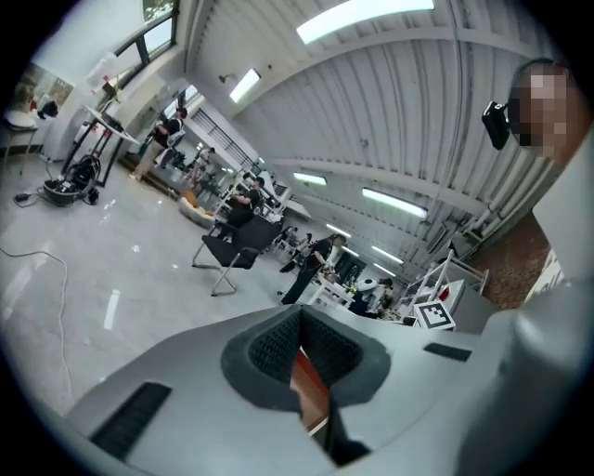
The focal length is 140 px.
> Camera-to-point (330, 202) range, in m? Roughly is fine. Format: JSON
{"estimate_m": 4.8}
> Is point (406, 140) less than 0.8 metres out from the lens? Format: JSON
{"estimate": false}
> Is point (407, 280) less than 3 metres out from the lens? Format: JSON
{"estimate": false}
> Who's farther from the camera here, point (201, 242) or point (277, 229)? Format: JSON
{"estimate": "point (201, 242)"}
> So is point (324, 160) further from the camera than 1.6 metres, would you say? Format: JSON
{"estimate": true}
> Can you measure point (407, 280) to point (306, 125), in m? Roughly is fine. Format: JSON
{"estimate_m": 5.8}
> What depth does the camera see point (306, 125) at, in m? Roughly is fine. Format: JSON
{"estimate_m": 2.4}
